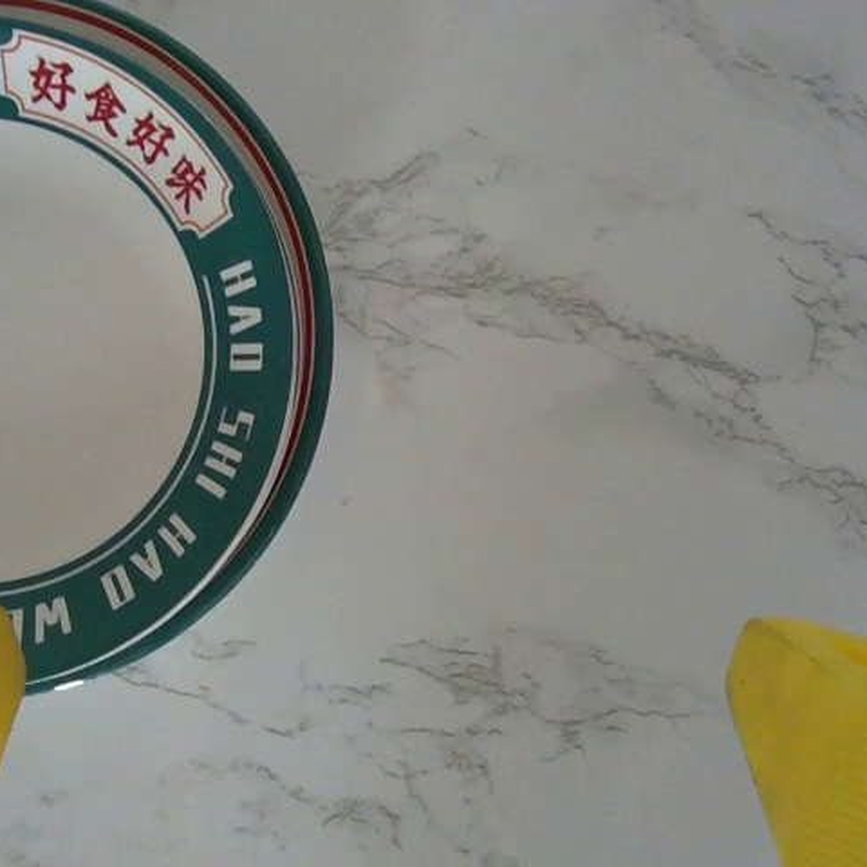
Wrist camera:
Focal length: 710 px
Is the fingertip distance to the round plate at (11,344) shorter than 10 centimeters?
No
